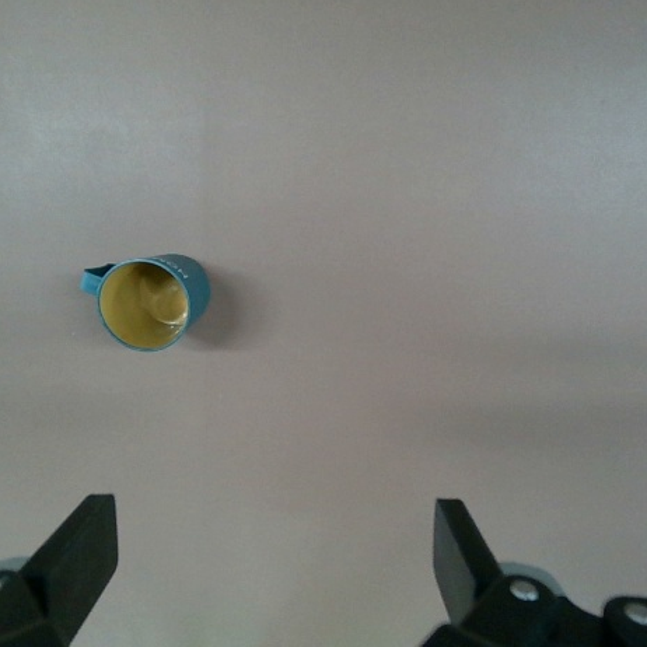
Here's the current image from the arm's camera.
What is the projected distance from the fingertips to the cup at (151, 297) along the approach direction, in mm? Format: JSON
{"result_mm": 405}
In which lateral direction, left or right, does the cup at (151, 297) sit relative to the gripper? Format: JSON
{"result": "left"}
